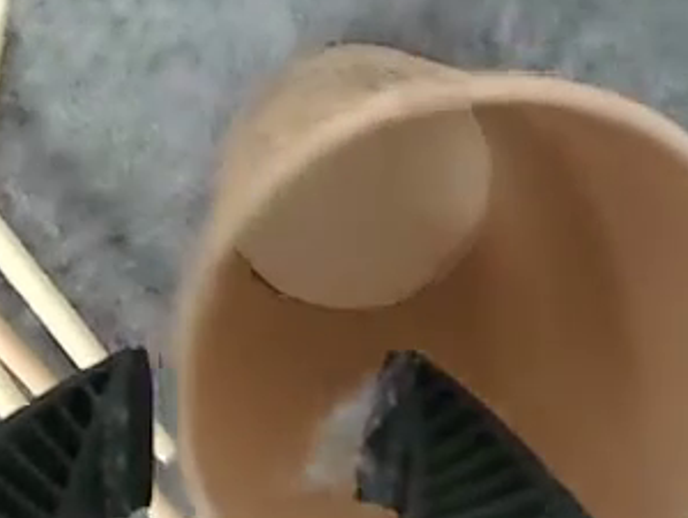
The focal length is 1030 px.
Input: From the camera's point of view, is pixel 261,401 more than 400 mm away?
Output: no
Input: How much farther into the scene does pixel 668,72 lie than pixel 656,514? A rough figure will do.
Output: approx. 62 mm
Input: How far from pixel 564,318 is pixel 668,72? A rough figure will do.
Output: approx. 61 mm
Input: What's the z-distance of pixel 357,300 from the camera? A rough figure will do.
Output: approx. 214 mm
Input: I'd like the distance from the camera to pixel 362,49. A rough figure will do.
Output: approx. 191 mm
Input: Under 100 mm from the camera, pixel 449,201?
Output: no
Input: Estimate how far from the lens pixel 564,318 is. A rough figure will do.
Output: approx. 181 mm
